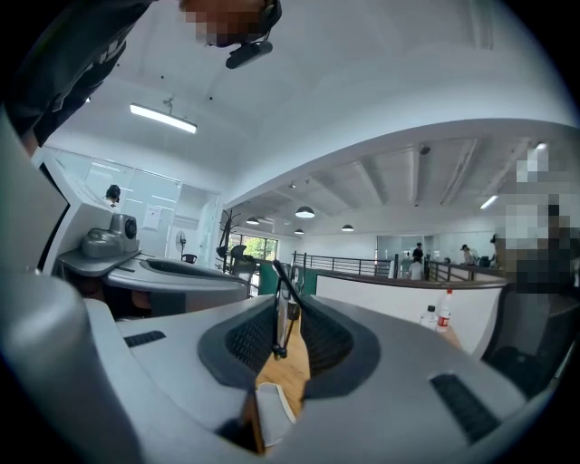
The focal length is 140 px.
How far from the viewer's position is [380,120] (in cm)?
90.4

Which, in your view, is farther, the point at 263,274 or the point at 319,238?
the point at 319,238

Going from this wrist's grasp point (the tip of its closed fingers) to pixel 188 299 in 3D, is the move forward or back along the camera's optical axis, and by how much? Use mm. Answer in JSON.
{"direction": "back", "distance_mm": 42}

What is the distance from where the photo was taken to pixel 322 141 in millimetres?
1338

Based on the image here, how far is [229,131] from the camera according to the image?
2.43 meters

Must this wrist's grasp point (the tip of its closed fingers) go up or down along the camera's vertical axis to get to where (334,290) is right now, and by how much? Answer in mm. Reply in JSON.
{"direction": "down", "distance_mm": 393}

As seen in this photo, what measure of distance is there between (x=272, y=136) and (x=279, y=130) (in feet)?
0.61

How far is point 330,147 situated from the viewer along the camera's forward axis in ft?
4.10

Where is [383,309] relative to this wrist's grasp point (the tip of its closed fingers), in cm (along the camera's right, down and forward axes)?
(57.5, 43.9, 57.6)

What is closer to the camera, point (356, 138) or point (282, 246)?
point (356, 138)

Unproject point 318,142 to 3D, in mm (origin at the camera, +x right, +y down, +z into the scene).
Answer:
(304, -973, 1377)

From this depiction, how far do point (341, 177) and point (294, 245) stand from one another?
12.718ft

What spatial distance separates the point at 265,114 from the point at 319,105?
46.90 inches

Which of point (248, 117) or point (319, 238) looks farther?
point (319, 238)

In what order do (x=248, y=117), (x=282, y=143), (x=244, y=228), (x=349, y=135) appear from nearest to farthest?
(x=349, y=135)
(x=282, y=143)
(x=248, y=117)
(x=244, y=228)

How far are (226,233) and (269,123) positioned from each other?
225.5 cm

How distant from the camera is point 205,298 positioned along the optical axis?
0.07 m

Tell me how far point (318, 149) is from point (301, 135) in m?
0.48

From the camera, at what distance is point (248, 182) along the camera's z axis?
2.44 metres

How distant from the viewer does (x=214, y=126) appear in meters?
2.23

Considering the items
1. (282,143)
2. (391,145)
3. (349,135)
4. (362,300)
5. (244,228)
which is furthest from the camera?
(244,228)

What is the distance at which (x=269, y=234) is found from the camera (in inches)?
253.11

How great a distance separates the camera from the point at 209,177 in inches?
117.11

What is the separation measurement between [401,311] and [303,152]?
1752mm

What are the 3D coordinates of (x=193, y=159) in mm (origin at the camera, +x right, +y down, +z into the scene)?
(-2373, -1689, 2713)

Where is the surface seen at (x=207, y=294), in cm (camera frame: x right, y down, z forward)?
(-5.3, 4.1, 7.5)

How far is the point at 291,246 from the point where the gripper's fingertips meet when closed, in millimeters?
6622
